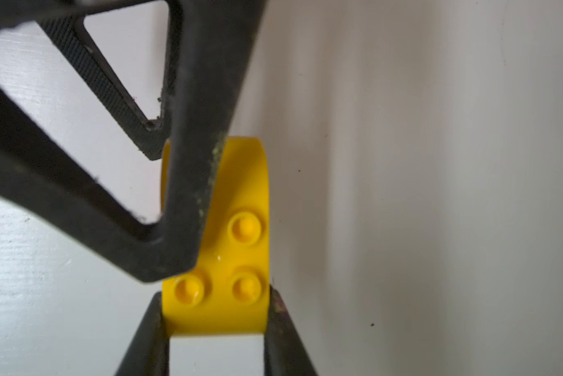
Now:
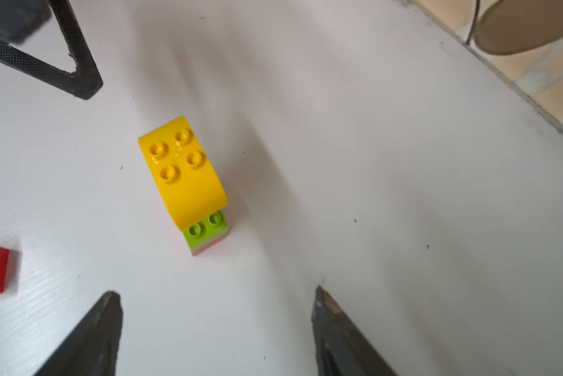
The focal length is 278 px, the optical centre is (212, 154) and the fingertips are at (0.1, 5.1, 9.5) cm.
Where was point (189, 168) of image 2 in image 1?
[229, 296]
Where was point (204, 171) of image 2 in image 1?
[251, 306]
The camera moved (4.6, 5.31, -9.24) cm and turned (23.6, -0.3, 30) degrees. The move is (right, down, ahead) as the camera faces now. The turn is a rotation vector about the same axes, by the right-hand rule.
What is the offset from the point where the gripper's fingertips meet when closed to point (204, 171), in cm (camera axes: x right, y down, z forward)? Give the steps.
In image 1: (251, 306)
Lens distortion: small
With the camera's turn undone = (251, 306) rotated by (-23.6, 0.3, -30) degrees = (403, 440)
Parallax in y = 440 - 171 = 269 px
Pixels from centre = 440 - 154 = 286 px
Depth = (focal length * move down - pixels from centre * move ahead) / parallax = (278 * 5.31 - 286 * (-9.24)) / 269 = (1476.18 - (-2642.64)) / 269 = 4118.82 / 269 = 15.3 cm
Right of the camera = (x - centre x) * depth / focal length = (204 - 212) * 15.3 / 278 = -0.4 cm
Down from the camera = (y - centre y) * depth / focal length = (171 - 154) * 15.3 / 278 = 0.9 cm
Offset = (right, down, depth) - fingertips = (-0.4, 0.9, 15.3) - (0.1, 5.1, 9.5) = (-0.5, -4.2, 5.8) cm
Between the fingers? no
